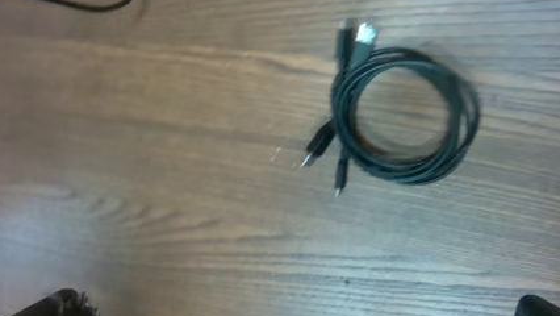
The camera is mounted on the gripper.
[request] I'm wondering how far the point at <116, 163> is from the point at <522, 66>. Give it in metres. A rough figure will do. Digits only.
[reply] 0.39
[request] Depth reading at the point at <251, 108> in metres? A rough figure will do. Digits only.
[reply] 0.39
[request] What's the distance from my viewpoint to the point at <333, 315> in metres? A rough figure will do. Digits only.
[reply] 0.40
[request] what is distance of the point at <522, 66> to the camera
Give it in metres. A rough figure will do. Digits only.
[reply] 0.30
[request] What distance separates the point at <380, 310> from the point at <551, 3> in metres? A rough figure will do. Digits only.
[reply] 0.28
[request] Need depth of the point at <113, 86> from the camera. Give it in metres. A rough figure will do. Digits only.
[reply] 0.44
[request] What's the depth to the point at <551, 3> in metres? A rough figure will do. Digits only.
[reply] 0.29
